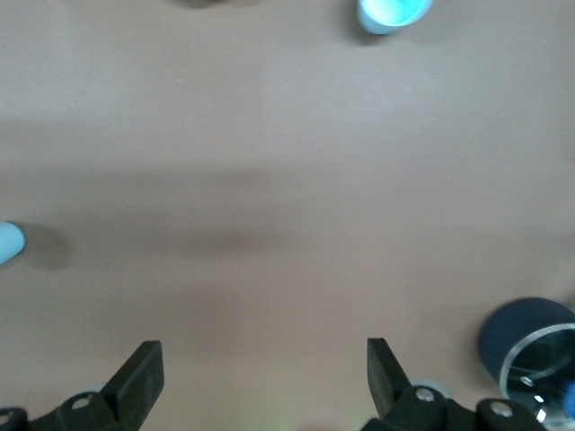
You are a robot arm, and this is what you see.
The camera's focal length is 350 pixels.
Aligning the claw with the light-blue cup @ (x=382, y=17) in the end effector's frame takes 12.1 centimeters right and 26.3 centimeters up.
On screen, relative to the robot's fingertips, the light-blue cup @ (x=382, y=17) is higher.
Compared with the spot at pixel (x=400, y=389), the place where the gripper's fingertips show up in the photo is higher.
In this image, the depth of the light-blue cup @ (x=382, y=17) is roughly 40.2 centimeters.
